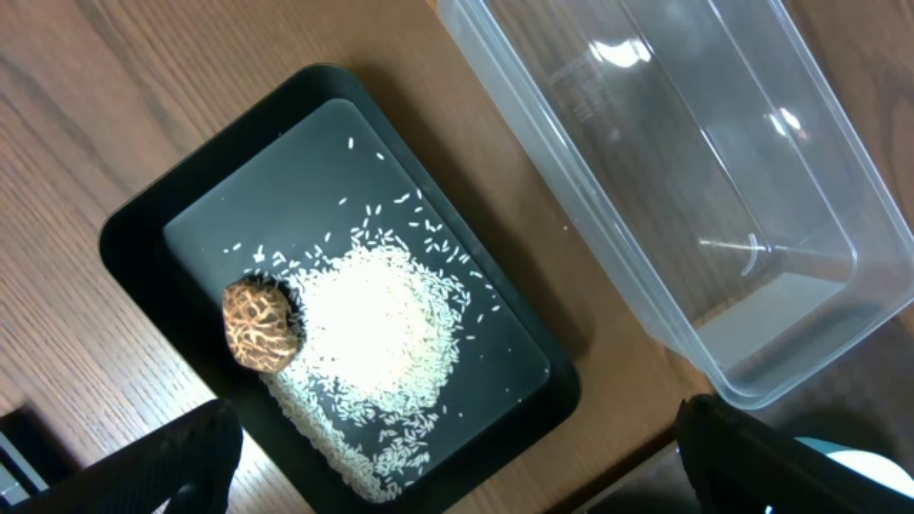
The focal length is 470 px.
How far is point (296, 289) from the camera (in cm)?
31.9
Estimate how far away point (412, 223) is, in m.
0.320
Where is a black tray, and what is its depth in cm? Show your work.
Pixel: (197, 213)
Opposite edges: (208, 143), (472, 487)
Apparent size = sqrt((472 - 208)^2 + (487 - 143)^2) = 434 px
True size: about 28.5 cm
Depth = focal length * true size / apparent size = 470 * 28.5 / 434 = 30.9 cm
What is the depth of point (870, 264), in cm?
26.4
